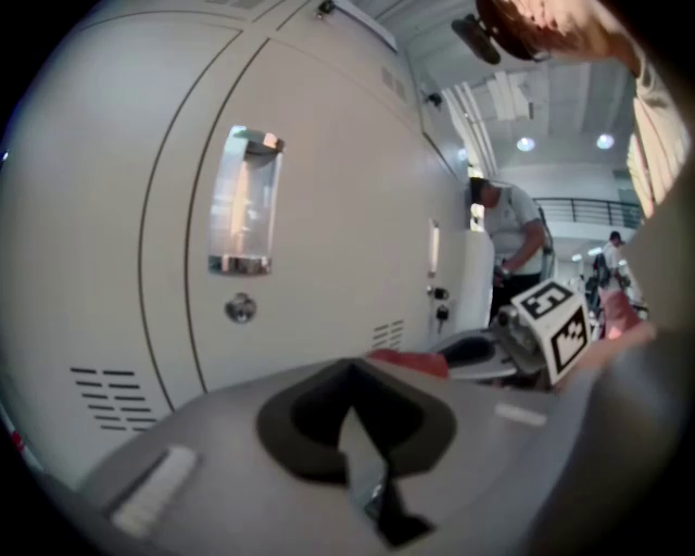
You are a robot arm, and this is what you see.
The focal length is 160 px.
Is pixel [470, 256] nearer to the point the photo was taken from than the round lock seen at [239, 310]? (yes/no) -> no
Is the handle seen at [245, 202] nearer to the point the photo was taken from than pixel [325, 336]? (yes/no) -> yes
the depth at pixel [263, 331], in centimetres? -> approx. 11.1 centimetres
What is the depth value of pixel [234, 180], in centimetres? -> approx. 8.7 centimetres
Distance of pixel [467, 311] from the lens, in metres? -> approx. 0.478 metres
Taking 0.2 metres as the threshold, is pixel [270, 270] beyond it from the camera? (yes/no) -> no
